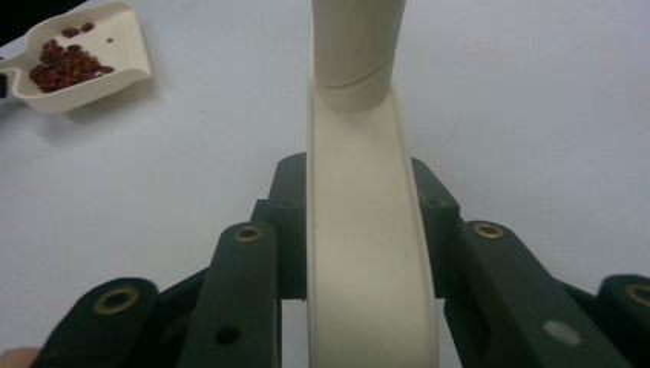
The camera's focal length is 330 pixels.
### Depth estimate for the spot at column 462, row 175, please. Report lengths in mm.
It's roughly 196 mm from the lens.

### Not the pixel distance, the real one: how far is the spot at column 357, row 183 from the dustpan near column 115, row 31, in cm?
Estimated: 42 cm.

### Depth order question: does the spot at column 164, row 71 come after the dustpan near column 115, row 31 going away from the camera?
no

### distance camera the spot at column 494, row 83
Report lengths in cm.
Estimated at 24 cm.

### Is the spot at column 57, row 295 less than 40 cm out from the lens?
yes

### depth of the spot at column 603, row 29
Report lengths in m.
The depth is 0.26 m.

